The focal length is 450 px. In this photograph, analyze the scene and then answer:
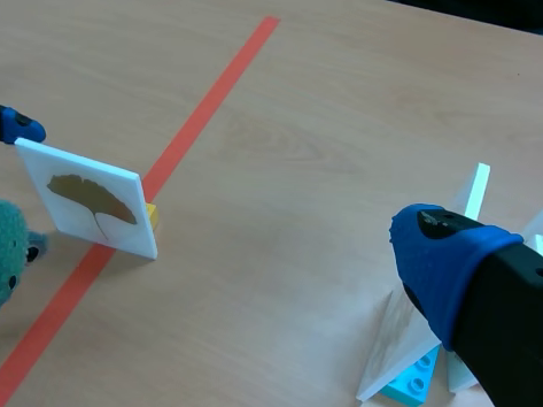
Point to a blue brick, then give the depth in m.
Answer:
[416, 379], 0.295 m

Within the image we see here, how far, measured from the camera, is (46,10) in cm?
55.3

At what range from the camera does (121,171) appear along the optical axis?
0.286 m

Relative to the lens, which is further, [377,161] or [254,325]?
[377,161]

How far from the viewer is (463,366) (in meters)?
0.300

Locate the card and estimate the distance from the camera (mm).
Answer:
[92,200], 315 mm

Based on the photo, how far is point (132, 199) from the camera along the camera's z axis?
0.301 m

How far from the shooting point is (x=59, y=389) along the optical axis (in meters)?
0.297

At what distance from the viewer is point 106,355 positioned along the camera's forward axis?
0.312 meters

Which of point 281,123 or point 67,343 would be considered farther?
point 281,123

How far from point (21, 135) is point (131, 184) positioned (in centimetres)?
10.3

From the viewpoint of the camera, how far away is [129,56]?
504mm

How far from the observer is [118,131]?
438 mm

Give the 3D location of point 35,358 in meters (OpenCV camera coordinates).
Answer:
(-0.168, 0.110, 0.308)

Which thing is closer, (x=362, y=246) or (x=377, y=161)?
(x=362, y=246)

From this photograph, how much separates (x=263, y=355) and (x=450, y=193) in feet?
0.732

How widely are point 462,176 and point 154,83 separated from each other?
1.065ft

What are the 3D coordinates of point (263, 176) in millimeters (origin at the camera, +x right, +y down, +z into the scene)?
(-8, -25, 412)

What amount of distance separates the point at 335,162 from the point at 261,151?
0.071m
